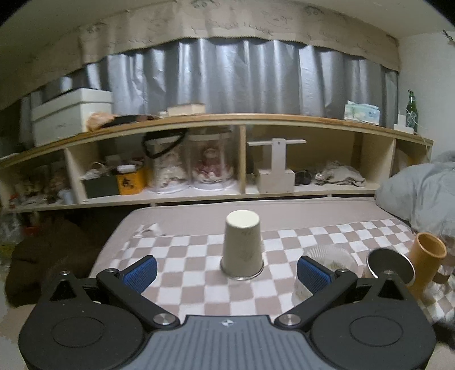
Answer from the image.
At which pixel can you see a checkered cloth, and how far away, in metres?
(199, 256), 0.420 m
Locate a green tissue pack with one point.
This photo doesn't show any green tissue pack.
